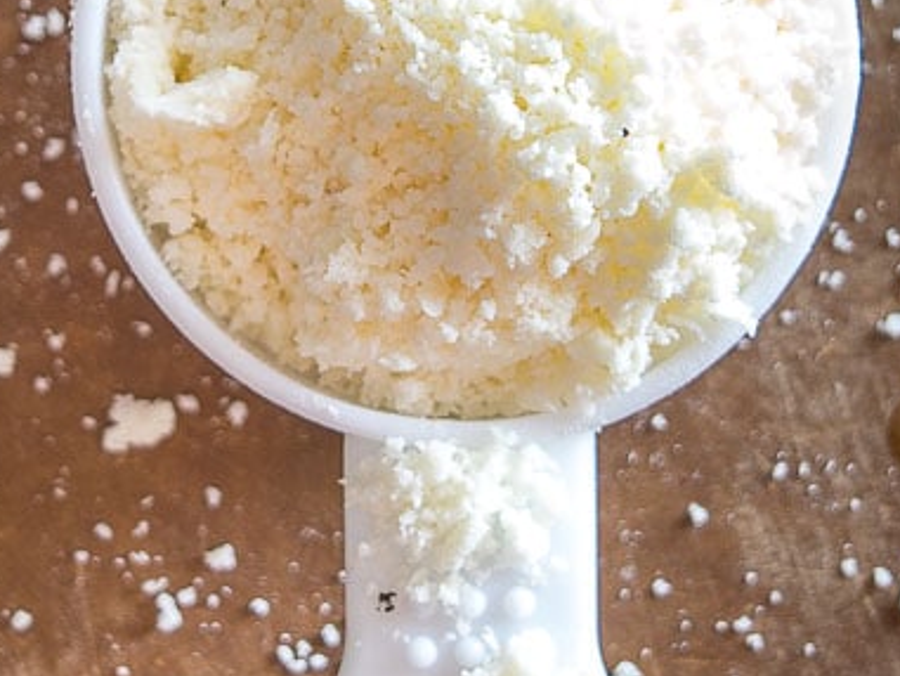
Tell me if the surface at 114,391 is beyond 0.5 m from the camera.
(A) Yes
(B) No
(B)

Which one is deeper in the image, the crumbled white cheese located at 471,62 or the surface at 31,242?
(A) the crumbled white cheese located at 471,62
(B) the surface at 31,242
(B)

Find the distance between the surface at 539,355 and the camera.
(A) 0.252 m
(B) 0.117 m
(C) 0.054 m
(A)

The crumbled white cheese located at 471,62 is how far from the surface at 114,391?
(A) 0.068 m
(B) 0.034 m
(A)

